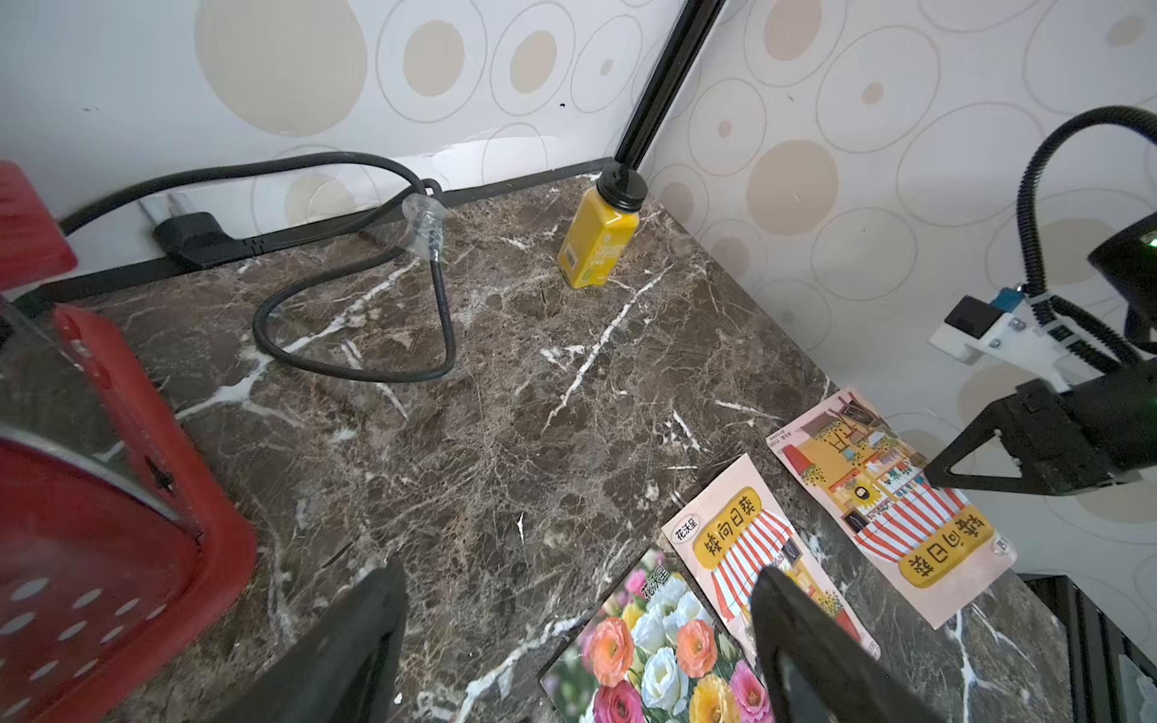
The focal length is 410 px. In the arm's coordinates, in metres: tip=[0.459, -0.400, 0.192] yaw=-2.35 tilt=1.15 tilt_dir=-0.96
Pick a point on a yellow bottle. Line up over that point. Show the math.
Yellow bottle: pixel (604, 224)
Going straight down, the gripper lands at: (461, 646)
Error right in the image ~ 0.063 m
Error up in the image ~ 0.275 m
Image right, in the arm's axes = (cos(yaw), sin(yaw)) = (cos(-2.35), sin(-2.35)) = (-0.703, -0.711)
Image up, in the arm's axes = (-sin(yaw), cos(yaw)) = (0.711, -0.703)
Move = error right * image right + error up * image up = 0.063 * (-0.703, -0.711) + 0.275 * (0.711, -0.703) = (0.151, -0.238) m
Target = tip + move = (0.459, -0.400) + (0.151, -0.238) = (0.610, -0.638) m
Length of the move = sqrt(0.151**2 + (-0.238)**2) = 0.282 m
Already lined up (within 0.02 m)? 0.282 >= 0.02, so no
